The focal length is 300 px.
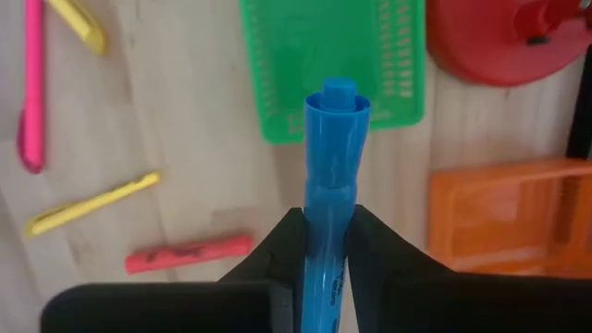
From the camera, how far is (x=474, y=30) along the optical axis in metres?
0.222

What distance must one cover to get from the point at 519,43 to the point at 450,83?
5.3cm

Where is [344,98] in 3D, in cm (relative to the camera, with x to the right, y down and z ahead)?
(1.3, -1.8, 7.5)

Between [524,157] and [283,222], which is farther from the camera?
[524,157]

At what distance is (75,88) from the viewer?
242 mm

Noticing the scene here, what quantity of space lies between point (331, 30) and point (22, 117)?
0.855 feet

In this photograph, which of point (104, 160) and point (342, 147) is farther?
point (104, 160)

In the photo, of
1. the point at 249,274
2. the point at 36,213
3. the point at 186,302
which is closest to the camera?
the point at 186,302

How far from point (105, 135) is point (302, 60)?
0.587ft

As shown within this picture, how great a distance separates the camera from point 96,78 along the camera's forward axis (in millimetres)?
241

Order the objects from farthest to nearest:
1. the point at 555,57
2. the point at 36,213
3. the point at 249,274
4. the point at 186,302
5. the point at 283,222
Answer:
1. the point at 36,213
2. the point at 555,57
3. the point at 283,222
4. the point at 249,274
5. the point at 186,302

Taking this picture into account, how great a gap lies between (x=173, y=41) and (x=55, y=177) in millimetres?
161

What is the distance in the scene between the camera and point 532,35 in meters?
0.211

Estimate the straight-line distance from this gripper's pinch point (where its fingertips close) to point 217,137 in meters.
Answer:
0.176

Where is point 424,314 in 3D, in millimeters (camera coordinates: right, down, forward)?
(22, 24, 50)

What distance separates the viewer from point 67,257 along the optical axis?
0.288 m

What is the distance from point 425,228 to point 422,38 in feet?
0.614

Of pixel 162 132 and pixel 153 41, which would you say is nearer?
pixel 153 41

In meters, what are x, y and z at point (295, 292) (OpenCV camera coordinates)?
(0.000, 0.024, 0.059)

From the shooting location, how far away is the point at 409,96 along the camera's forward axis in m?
0.210

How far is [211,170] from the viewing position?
26.9 cm

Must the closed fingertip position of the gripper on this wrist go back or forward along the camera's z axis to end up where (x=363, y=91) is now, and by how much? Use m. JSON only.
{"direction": "forward", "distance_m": 0.140}

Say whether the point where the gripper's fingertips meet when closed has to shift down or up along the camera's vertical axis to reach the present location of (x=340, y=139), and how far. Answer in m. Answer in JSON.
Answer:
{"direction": "up", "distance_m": 0.026}

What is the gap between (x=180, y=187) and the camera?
0.272m

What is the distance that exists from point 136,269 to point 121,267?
1.16 inches

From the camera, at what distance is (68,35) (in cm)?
23.0

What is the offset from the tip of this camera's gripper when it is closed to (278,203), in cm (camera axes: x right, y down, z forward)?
(-2.4, 1.4, 17.4)
